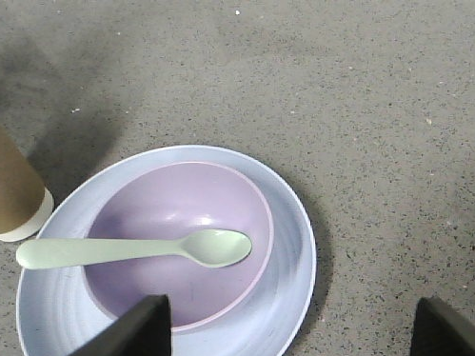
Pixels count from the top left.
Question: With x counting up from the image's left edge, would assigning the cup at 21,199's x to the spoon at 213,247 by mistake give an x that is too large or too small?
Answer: Too small

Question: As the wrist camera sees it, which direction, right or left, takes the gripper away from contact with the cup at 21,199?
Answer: Right

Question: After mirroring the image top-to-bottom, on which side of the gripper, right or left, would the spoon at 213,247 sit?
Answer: Left

